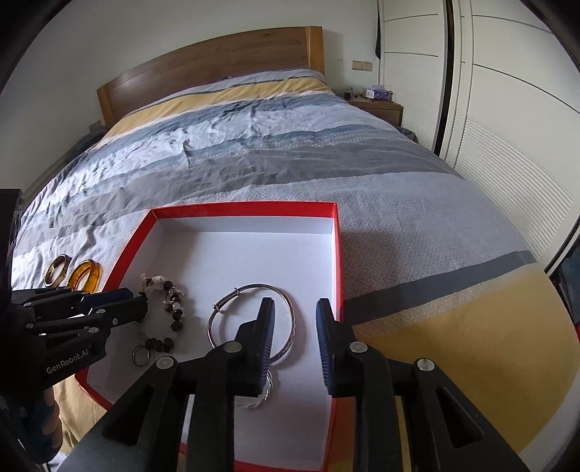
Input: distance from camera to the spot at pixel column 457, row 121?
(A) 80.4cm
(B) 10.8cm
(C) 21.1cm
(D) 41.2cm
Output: A
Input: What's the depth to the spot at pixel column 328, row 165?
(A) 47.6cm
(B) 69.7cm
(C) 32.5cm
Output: C
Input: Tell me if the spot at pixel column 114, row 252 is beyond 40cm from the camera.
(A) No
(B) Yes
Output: A
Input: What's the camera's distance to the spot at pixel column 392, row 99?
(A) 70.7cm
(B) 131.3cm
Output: B
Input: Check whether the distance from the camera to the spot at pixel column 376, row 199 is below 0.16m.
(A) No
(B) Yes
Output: A
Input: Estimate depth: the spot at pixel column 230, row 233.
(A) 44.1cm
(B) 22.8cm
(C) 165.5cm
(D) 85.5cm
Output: B
